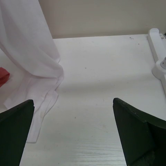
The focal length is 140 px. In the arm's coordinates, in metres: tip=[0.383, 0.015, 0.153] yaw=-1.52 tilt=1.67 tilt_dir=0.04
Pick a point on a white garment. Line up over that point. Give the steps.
White garment: at (25, 45)
Spot straight below the gripper: (82, 147)
Gap right in the image: about -0.090 m
Gap up in the image: about 0.134 m
Image right, in the arm's axes = (cos(yaw), sin(yaw)) = (cos(-1.52), sin(-1.52)) = (0.051, -0.999)
Image up, in the arm's axes = (-sin(yaw), cos(yaw)) = (0.999, 0.051)
Move = gap right * image right + gap up * image up = -0.090 * (0.051, -0.999) + 0.134 * (0.999, 0.051) = (0.129, 0.097) m
Target = tip + move = (0.383, 0.015) + (0.129, 0.097) = (0.512, 0.112) m
Distance to move = sqrt(0.129^2 + 0.097^2) = 0.161 m
Already lined up (within 0.02 m)? 0.161 >= 0.02, so no
